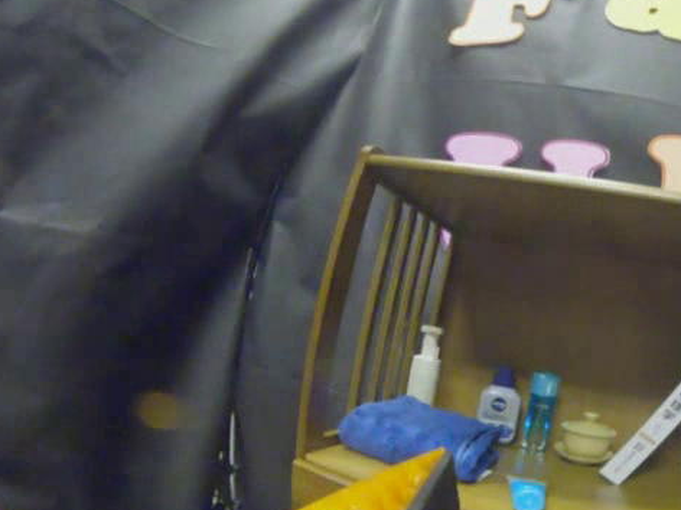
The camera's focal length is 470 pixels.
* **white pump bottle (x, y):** (426, 366)
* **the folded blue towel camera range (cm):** 49
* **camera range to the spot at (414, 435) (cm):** 49
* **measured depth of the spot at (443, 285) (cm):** 78
